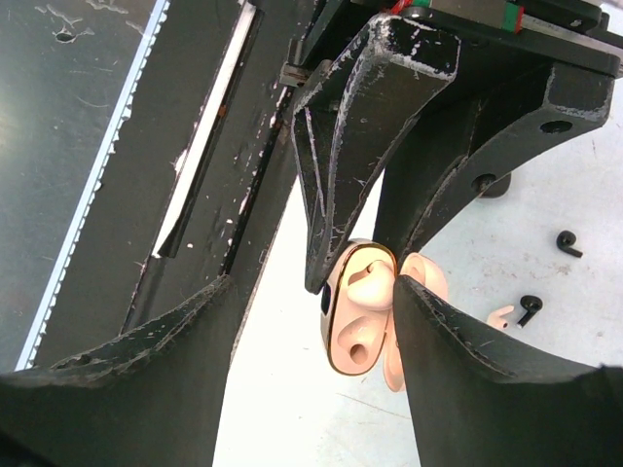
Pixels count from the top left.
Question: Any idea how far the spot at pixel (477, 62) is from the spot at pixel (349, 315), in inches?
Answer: ~3.8 inches

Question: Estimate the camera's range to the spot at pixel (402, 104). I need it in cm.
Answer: ~10.9 centimeters

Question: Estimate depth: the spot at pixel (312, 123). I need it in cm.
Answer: ~16.5 centimeters

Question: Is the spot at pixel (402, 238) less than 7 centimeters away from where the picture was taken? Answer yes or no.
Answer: no

